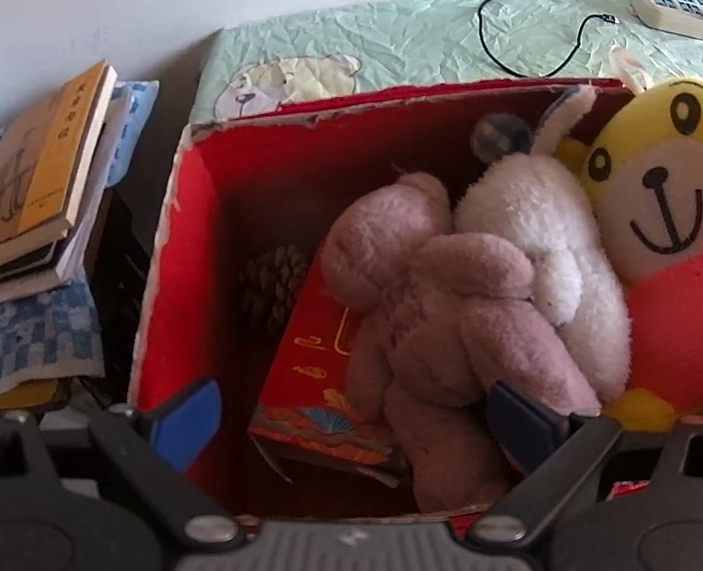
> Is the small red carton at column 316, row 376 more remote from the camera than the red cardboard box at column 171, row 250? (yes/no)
Yes.
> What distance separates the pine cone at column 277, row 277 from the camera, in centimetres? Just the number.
27.5
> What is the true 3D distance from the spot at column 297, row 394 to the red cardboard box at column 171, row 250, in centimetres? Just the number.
9.3
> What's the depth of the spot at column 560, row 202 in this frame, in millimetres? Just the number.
192
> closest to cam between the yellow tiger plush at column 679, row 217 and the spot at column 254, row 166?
yellow tiger plush at column 679, row 217
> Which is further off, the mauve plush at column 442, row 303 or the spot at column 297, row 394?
spot at column 297, row 394
